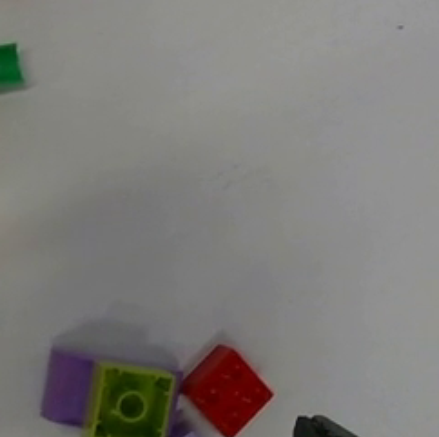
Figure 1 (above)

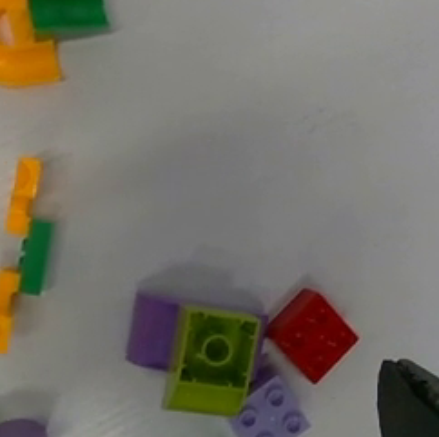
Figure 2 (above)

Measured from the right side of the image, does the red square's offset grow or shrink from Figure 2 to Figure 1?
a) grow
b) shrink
a
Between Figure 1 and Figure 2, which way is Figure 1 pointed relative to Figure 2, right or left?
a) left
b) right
b
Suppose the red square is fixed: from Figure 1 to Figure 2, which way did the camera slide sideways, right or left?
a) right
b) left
b
